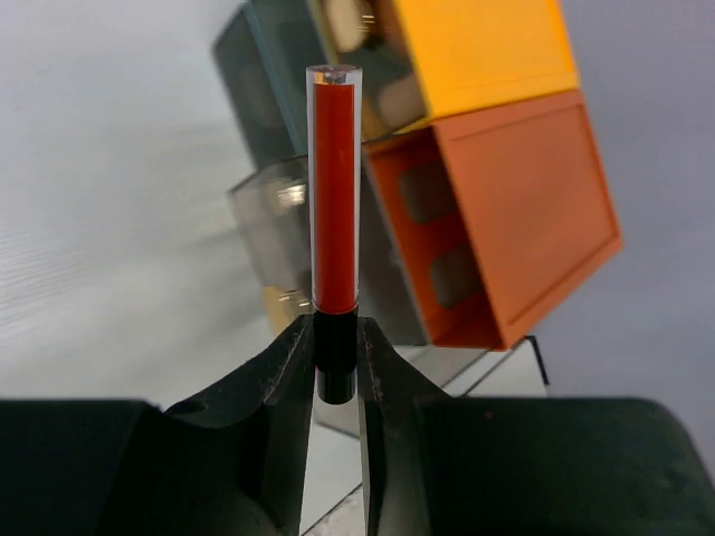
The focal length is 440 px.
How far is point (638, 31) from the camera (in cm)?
50.7
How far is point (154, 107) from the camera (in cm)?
39.2
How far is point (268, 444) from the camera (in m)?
0.068
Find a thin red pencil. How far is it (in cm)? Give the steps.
Position in the image: (334, 190)
Edge pixels: (312, 235), (358, 235)
Size in the image = 358 − 312 = 46 px
Actual size ≈ 1.2 cm
Depth = focal length × actual size / size in the image = 440 × 1.2 / 46 = 11.5 cm
